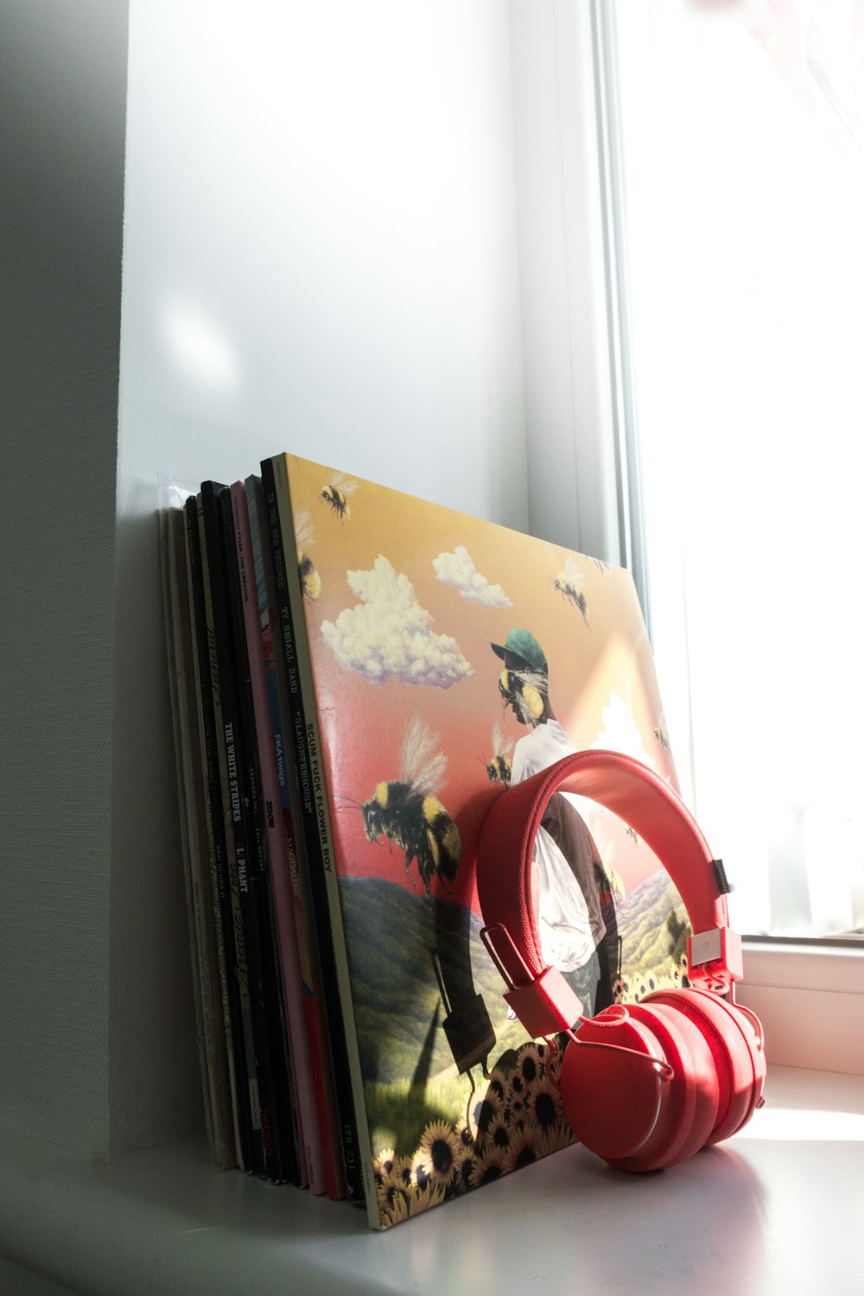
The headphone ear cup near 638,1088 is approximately 0.069 meters in width.
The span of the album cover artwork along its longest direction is 0.310 meters.
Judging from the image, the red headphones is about 0.176 meters long.
